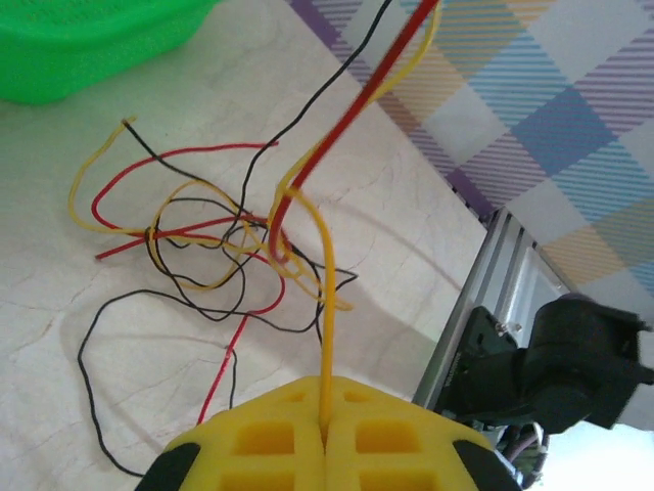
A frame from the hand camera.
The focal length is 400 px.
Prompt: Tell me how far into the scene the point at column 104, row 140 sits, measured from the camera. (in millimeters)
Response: 299 millimetres.

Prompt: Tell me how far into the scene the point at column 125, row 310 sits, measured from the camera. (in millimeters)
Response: 257 millimetres.

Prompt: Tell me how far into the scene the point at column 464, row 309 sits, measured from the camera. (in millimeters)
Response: 446 millimetres.

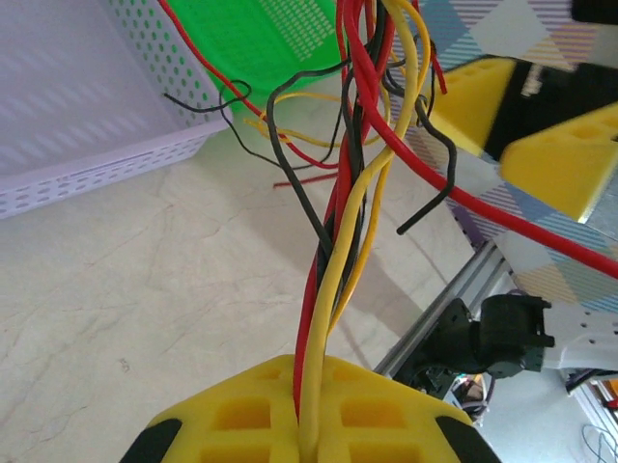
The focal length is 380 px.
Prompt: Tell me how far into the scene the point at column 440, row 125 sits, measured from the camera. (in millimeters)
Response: 220 millimetres.

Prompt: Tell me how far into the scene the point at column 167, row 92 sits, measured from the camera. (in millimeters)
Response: 416 millimetres.

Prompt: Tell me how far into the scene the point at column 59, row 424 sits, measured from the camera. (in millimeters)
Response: 276 millimetres.

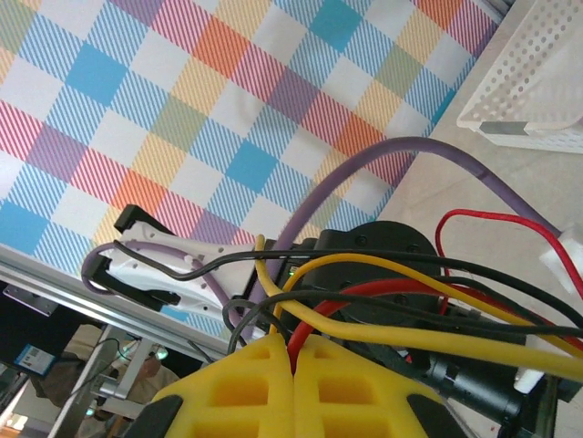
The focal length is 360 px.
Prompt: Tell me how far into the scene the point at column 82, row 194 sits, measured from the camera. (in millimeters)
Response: 731 millimetres.

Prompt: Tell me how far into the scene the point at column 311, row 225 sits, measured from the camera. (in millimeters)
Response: 837 millimetres.

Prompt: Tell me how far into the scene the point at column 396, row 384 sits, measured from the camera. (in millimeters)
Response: 66 millimetres.

